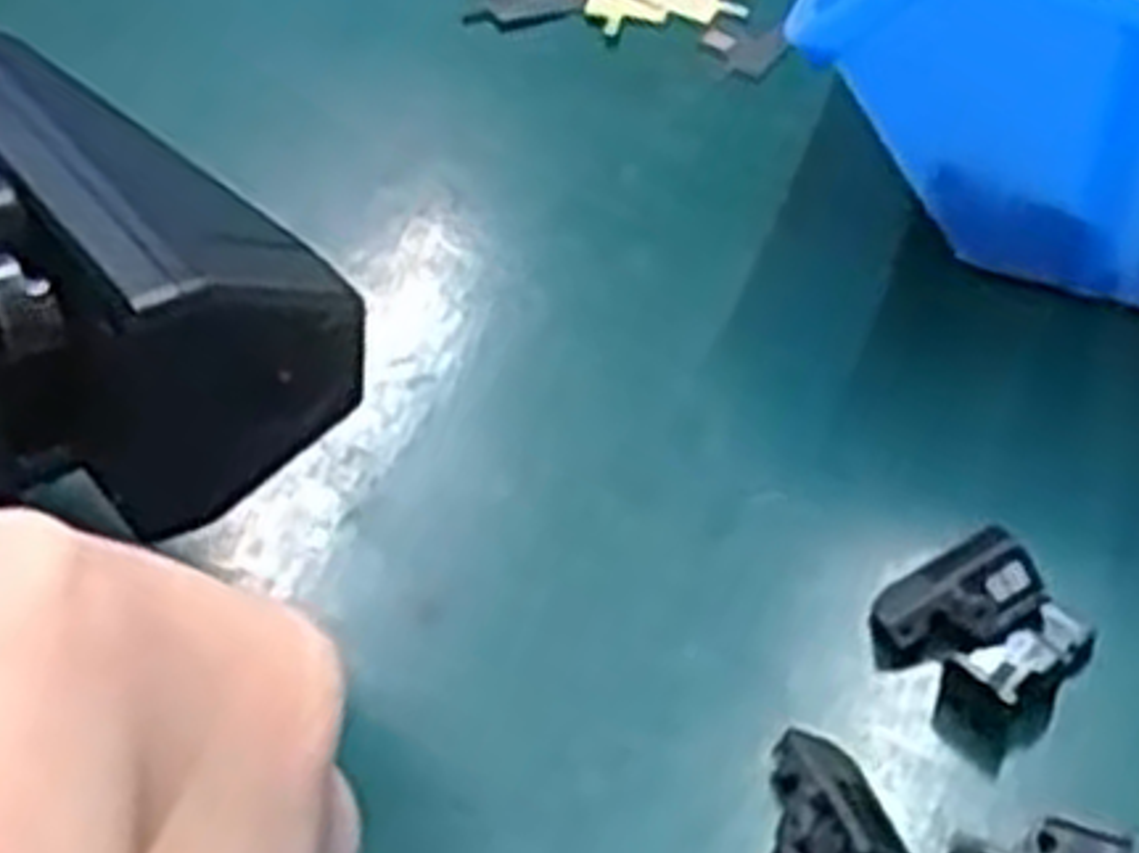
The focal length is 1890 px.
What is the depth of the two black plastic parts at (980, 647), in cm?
24.8
